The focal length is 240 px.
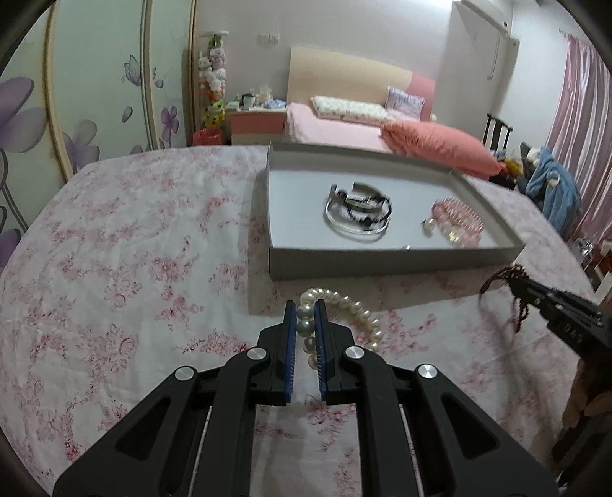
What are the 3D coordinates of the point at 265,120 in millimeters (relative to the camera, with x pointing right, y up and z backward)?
(-320, 1038, -1697)

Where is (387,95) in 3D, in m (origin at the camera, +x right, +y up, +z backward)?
(0.790, 1.481, -1.825)

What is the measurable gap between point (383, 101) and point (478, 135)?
1559 millimetres

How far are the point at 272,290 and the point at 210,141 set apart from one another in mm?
1896

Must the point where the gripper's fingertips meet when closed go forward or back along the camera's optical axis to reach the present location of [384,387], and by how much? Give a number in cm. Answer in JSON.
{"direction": "back", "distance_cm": 7.3}

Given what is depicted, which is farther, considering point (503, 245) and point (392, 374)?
point (503, 245)

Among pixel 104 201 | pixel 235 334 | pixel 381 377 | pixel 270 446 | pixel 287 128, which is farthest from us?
pixel 287 128

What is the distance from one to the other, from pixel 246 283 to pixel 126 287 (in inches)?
4.27

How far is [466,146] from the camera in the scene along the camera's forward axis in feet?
3.501

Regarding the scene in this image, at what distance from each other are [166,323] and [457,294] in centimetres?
25.3

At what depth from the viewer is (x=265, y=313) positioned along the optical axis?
163mm

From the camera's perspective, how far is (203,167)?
30.6cm

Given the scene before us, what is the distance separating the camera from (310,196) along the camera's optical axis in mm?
273

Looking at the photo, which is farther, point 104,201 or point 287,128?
point 287,128

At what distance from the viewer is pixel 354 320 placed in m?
0.159

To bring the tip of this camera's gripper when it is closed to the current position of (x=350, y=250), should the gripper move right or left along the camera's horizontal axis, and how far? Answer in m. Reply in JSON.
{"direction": "right", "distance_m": 0.033}

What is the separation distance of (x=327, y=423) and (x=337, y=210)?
20.8 centimetres

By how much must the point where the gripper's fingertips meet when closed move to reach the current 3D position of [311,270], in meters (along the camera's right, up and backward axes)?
(0.005, 0.019, -0.049)

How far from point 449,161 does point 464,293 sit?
122.7cm

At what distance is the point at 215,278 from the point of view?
178 mm

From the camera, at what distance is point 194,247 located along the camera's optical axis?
198 mm

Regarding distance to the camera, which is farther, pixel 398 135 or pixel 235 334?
pixel 398 135

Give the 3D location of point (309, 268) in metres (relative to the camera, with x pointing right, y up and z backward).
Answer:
(0.003, -0.015, -0.178)

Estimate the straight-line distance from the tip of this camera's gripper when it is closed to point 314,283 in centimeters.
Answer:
5.7

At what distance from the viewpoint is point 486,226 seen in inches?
11.24

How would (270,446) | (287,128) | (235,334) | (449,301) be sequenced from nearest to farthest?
(270,446) → (235,334) → (449,301) → (287,128)

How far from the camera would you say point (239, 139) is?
1793 mm
